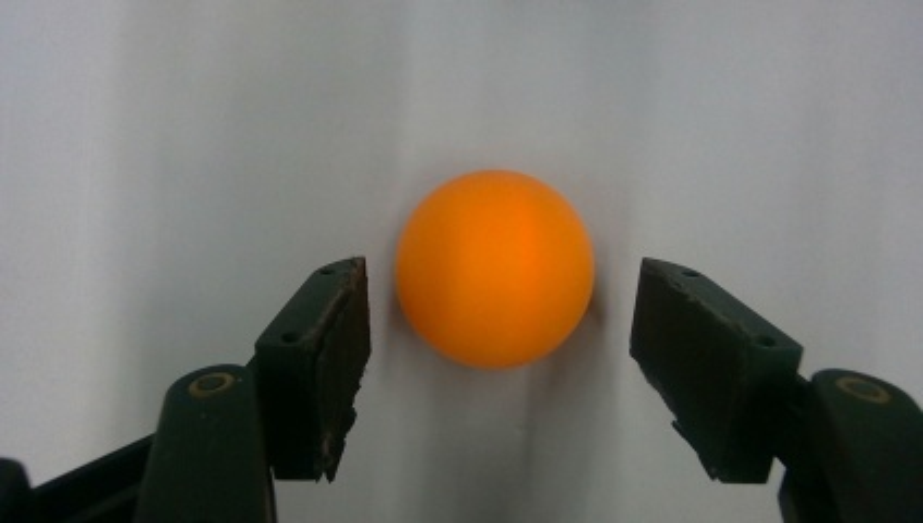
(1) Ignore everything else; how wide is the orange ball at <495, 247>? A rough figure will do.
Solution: 4 centimeters
